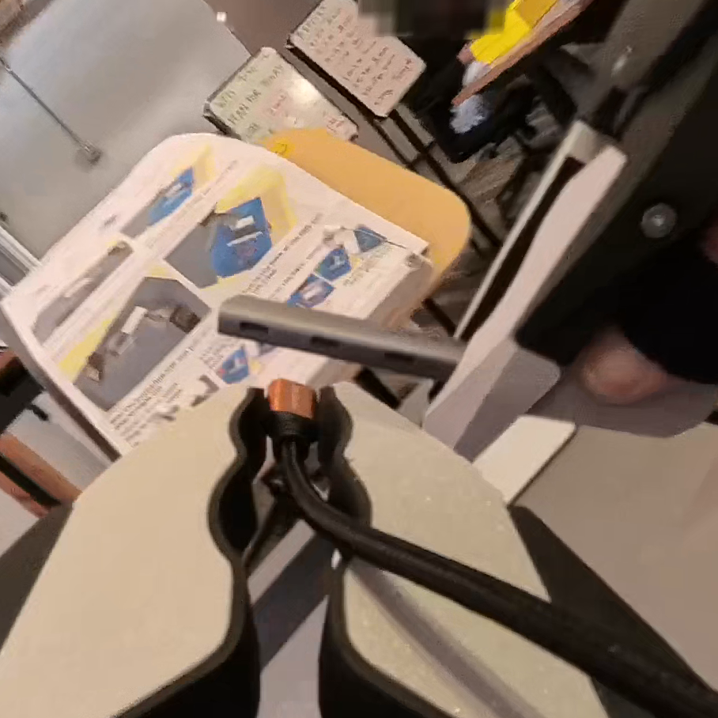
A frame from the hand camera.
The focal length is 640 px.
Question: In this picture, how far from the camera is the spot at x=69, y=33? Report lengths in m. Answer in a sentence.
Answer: In camera coordinates, the spot at x=69, y=33 has a depth of 4.481 meters.

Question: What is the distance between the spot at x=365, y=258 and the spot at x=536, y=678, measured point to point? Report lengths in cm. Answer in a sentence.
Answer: A string stretched from the spot at x=365, y=258 to the spot at x=536, y=678 would measure 46.4 centimeters.

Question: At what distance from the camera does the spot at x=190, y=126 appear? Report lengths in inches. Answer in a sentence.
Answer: The camera is separated from the spot at x=190, y=126 by 187.2 inches.

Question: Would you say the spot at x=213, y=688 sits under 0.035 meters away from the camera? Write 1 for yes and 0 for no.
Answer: 0

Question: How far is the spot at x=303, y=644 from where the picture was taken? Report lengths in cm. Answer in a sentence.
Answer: Along the camera's viewing axis, the spot at x=303, y=644 is 52.8 centimeters out.

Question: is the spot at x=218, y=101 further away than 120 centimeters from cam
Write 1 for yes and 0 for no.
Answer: 1

